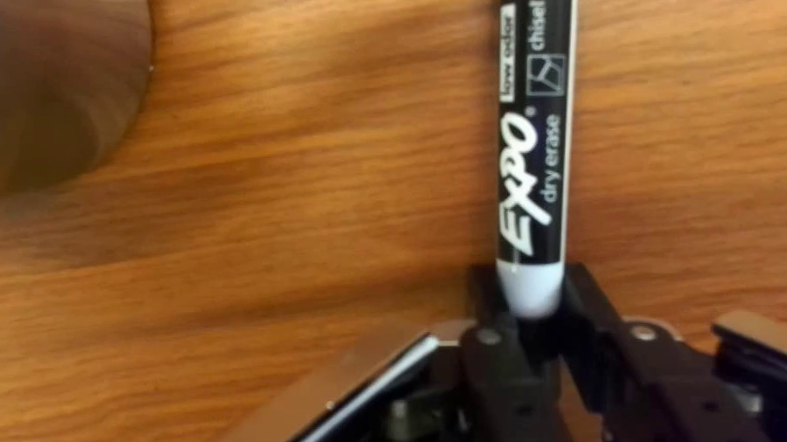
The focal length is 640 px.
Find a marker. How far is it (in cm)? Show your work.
Position in the image: (535, 130)
Endpoints: (499, 117), (571, 120)
Size in the image = sqrt((571 - 499)**2 + (120 - 117)**2) = 72 px
Physical size ~ 1.6 cm
Depth = focal length * physical size / size in the image = 640 * 1.6 / 72 = 14.2 cm
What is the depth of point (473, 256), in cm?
17.6
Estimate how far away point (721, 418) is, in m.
0.093
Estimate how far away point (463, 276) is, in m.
0.178
